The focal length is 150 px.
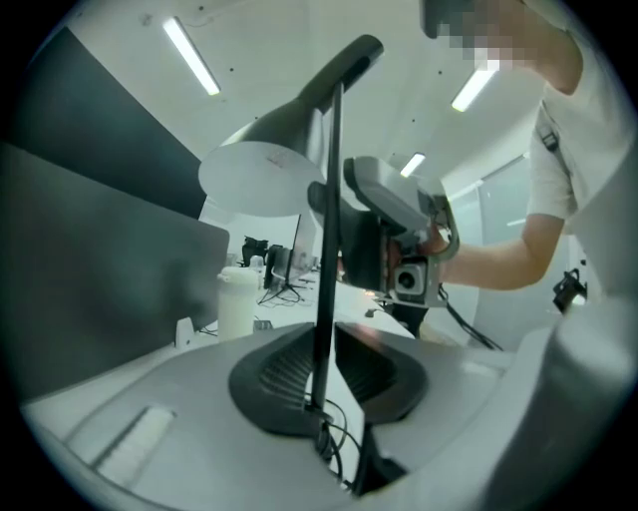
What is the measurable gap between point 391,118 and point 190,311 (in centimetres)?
346.6

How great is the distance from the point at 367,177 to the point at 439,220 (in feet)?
0.35

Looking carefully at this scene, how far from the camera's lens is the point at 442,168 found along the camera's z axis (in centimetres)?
239.9

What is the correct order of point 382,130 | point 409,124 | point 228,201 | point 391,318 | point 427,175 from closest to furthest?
1. point 228,201
2. point 391,318
3. point 409,124
4. point 382,130
5. point 427,175

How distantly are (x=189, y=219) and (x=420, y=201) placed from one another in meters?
0.34

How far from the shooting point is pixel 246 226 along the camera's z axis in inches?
161.88

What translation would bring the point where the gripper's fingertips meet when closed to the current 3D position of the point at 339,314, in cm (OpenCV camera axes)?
(6.3, 18.8, 43.3)

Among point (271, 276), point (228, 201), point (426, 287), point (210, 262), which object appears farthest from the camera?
point (271, 276)

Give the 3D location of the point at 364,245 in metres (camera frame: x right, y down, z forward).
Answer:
(0.046, -0.007, 0.157)

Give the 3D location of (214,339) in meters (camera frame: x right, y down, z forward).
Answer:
(-0.242, 0.202, 0.272)

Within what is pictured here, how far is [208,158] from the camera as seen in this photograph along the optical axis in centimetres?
10.3

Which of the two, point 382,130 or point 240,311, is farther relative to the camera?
point 382,130

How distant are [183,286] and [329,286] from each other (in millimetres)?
300

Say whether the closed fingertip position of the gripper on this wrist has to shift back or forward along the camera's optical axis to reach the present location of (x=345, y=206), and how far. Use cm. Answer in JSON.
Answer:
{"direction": "forward", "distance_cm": 3.8}

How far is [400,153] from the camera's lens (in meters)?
2.92

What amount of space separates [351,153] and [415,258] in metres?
3.94

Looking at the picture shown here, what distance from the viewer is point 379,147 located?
2.87m

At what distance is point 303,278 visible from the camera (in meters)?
1.43

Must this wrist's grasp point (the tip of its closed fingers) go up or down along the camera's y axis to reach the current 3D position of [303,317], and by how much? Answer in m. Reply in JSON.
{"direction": "down", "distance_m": 0.196}

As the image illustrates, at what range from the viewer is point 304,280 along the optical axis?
4.389 feet

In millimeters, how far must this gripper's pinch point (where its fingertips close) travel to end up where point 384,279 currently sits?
83

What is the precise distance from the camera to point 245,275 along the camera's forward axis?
255mm

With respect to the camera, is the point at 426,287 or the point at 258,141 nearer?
the point at 258,141

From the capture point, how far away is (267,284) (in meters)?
0.75

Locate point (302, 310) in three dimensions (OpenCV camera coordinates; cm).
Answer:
(-7.7, 24.9, 60.2)

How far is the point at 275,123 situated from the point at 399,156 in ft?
13.52
